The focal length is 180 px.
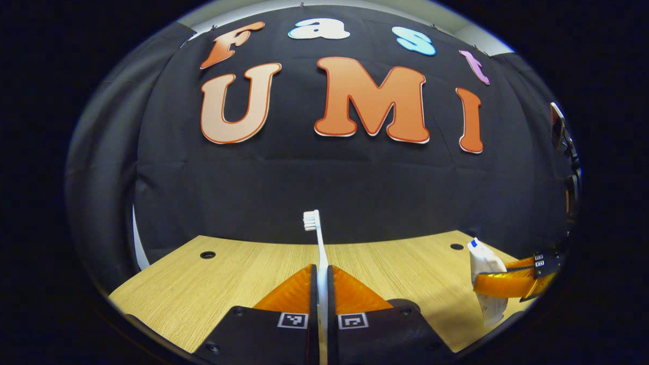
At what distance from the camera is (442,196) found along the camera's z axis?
1.801 ft

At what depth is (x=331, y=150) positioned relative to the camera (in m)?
0.503

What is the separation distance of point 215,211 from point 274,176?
26.9cm

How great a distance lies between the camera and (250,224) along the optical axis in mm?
532

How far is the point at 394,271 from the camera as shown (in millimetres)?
377

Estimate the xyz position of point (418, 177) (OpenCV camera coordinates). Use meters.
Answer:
(0.324, -0.021, 0.532)

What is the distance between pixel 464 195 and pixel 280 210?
0.739 metres

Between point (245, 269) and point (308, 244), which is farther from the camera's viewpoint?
point (308, 244)

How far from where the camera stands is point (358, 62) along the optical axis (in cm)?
44.4

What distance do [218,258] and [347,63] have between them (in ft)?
2.687

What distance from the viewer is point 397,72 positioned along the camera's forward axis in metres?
0.457

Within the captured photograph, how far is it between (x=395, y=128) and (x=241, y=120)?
1.595ft

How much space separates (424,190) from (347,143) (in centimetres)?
32.9

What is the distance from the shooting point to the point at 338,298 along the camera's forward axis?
7.9 cm

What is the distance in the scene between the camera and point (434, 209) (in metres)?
0.558

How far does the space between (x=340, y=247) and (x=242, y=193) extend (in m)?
0.384

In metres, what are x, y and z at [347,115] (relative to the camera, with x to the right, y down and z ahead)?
(0.069, -0.227, 0.480)

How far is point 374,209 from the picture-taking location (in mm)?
552

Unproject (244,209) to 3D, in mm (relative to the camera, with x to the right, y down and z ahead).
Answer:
(-264, 98, 520)
